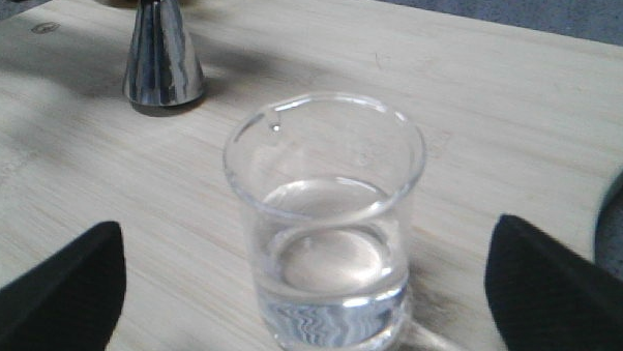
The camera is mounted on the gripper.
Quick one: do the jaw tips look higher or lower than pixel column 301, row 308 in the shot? higher
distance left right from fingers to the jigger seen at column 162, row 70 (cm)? left: 6.9
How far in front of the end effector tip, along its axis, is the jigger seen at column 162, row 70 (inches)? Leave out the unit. 5.2
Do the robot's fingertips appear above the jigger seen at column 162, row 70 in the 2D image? no
